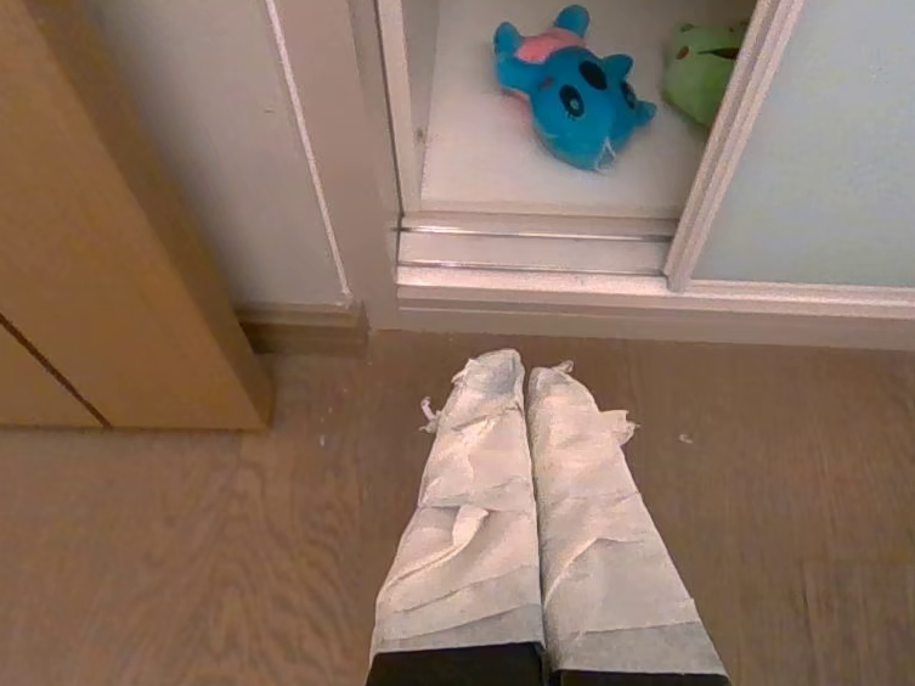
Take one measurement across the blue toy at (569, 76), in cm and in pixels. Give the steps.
Actual size ≈ 15.0 cm
Edge pixels: (538, 34), (621, 148)
Size in the image = √((621 − 538)² + (148 − 34)²) = 141 px
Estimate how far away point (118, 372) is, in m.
0.677
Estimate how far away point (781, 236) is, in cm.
71.3
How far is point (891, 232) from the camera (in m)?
0.702
